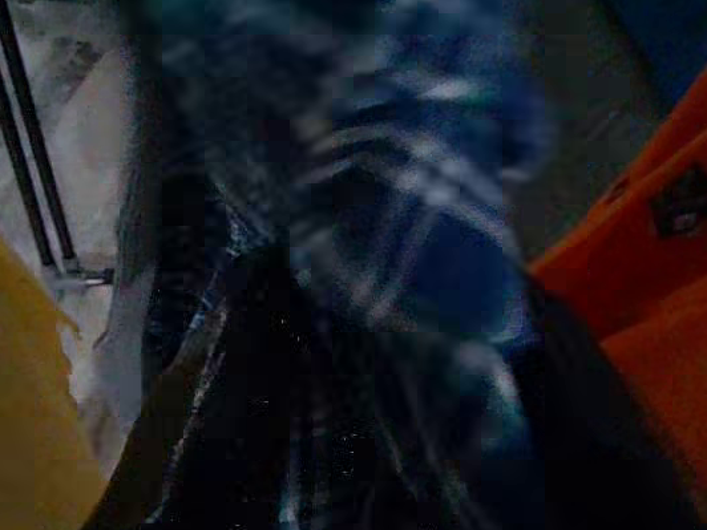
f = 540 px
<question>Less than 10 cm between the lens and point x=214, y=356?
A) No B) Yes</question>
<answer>B</answer>
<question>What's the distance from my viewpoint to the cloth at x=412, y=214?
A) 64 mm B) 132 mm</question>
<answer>A</answer>
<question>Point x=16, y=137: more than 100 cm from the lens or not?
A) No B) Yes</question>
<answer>A</answer>
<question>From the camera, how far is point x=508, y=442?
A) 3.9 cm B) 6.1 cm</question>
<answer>B</answer>
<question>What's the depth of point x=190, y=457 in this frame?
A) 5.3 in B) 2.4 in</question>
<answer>B</answer>
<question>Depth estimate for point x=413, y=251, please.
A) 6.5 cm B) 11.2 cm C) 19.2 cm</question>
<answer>A</answer>
